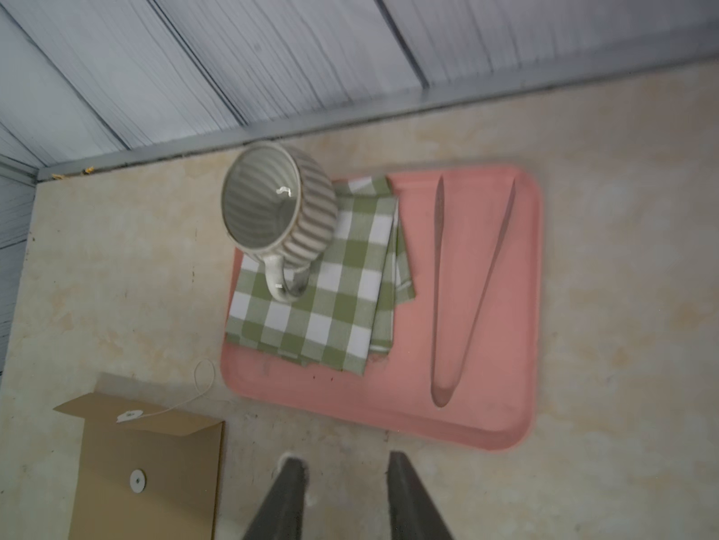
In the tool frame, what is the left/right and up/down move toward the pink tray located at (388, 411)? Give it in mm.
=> Right 35 millimetres; down 130 millimetres.
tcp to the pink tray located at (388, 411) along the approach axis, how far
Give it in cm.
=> Approximately 13.8 centimetres.
